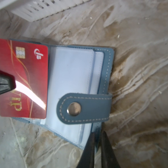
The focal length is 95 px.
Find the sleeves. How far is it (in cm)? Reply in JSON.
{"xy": [70, 75], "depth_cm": 10.5}
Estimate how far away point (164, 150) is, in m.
0.077
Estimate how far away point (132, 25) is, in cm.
9.0
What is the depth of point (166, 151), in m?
0.077
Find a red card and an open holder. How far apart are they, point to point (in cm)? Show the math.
Red card: pixel (20, 75), depth ~ 11.0 cm
Open holder: pixel (107, 69), depth ~ 9.2 cm
Offset in the image plane ~ 10.0 cm
Depth offset = 11.0 - 9.2 = 1.8 cm
Distance = sqrt(offset in the image plane**2 + depth offset**2) = sqrt(10.0**2 + 1.8**2) = 10.2 cm
